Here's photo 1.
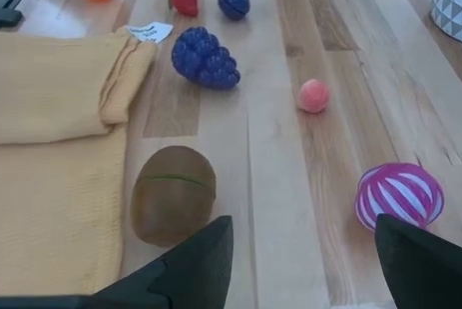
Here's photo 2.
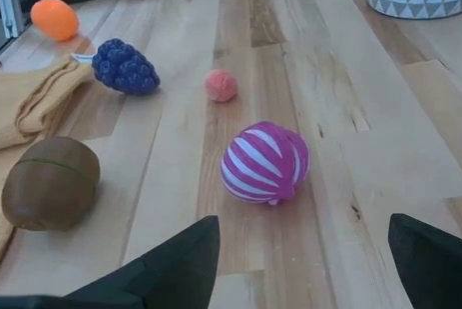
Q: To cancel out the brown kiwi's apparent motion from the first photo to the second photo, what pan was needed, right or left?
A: Left.
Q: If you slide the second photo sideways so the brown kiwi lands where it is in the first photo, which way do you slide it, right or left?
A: Right.
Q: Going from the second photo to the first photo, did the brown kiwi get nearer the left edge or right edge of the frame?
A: Right edge.
